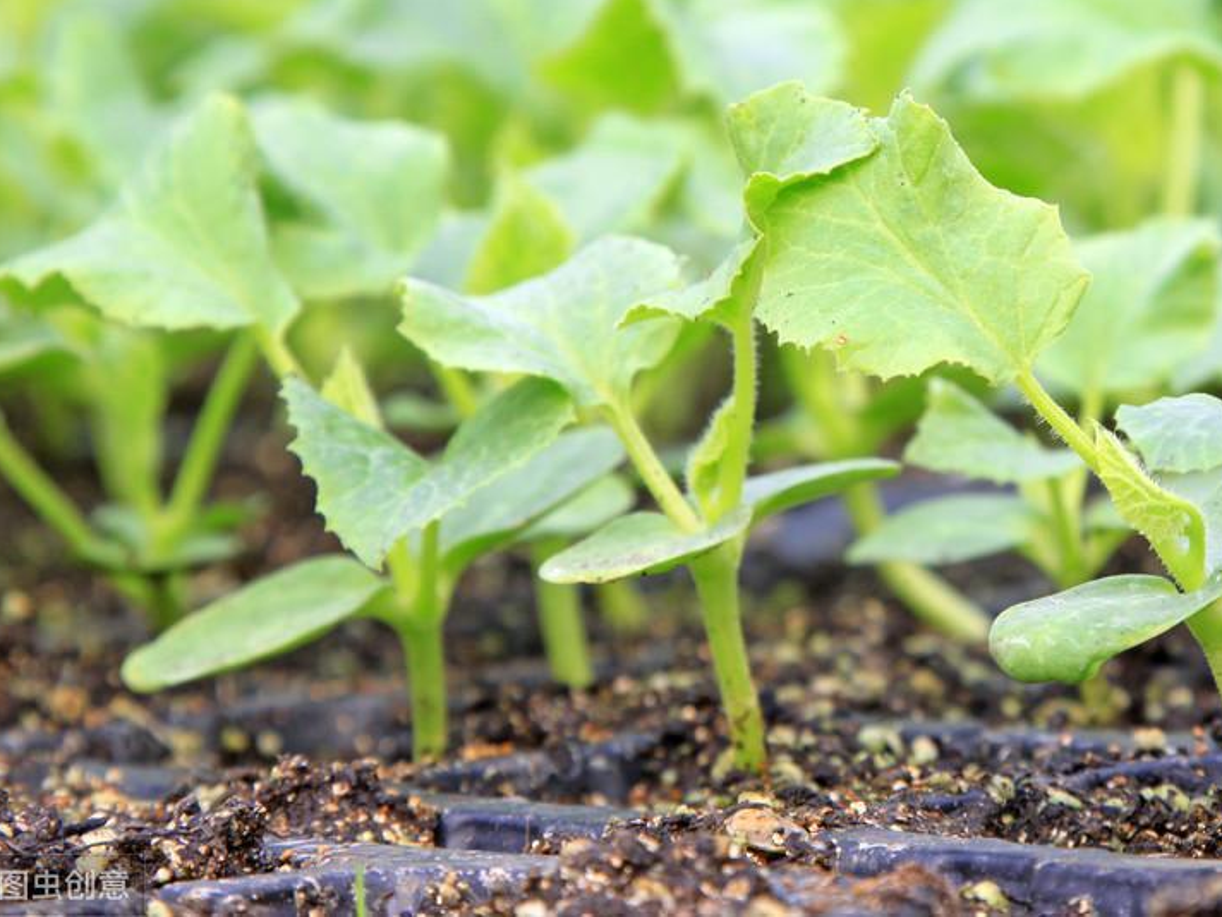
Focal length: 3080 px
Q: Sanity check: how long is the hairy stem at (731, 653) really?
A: I'd put the hairy stem at (731, 653) at 35 mm.
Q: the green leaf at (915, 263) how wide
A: 45 mm
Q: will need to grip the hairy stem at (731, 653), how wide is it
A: My estimate is 5 mm.
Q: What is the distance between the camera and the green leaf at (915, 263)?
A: Close to 427 mm.
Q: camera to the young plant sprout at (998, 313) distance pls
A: I'd estimate 427 mm.
